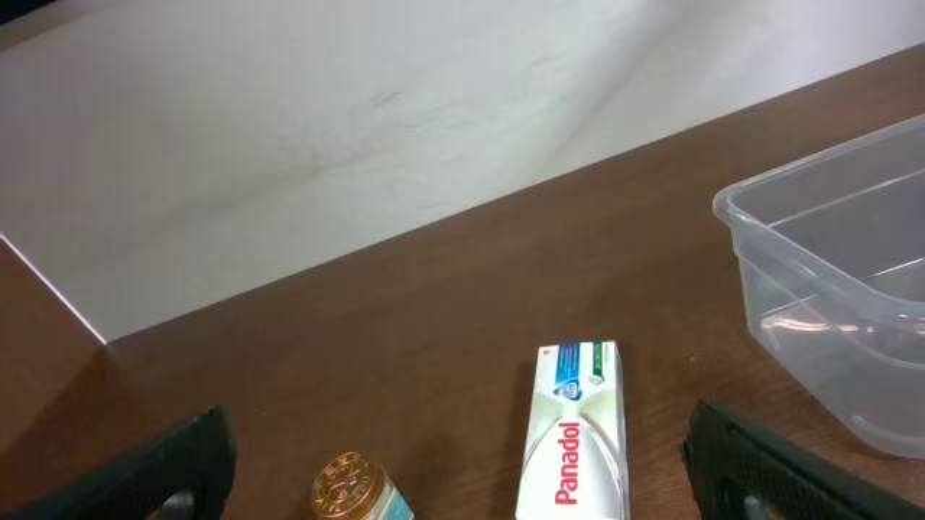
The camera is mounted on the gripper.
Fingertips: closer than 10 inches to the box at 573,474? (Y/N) Y
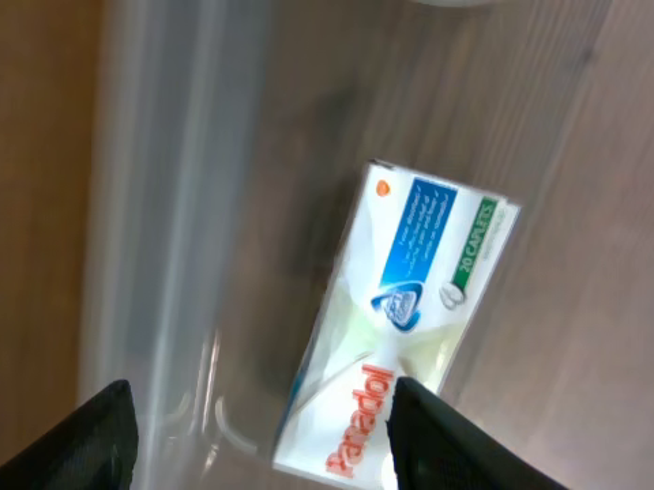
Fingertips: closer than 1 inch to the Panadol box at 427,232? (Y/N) N
